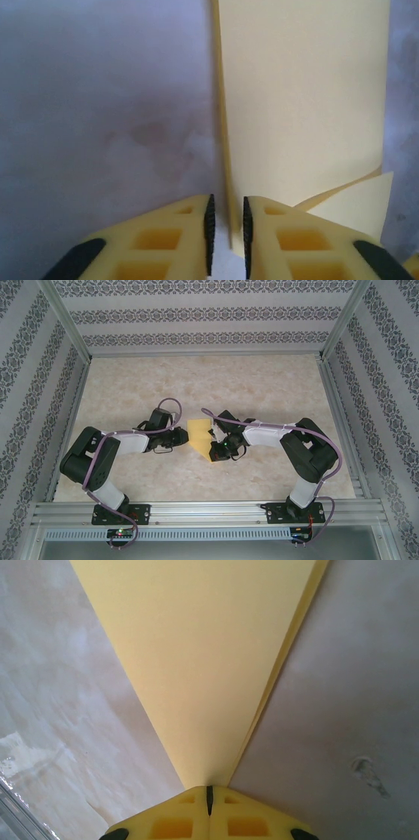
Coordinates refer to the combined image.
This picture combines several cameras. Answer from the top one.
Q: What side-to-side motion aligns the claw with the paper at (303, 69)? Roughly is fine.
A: right by 3 cm
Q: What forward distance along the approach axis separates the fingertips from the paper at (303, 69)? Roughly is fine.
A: 4 cm
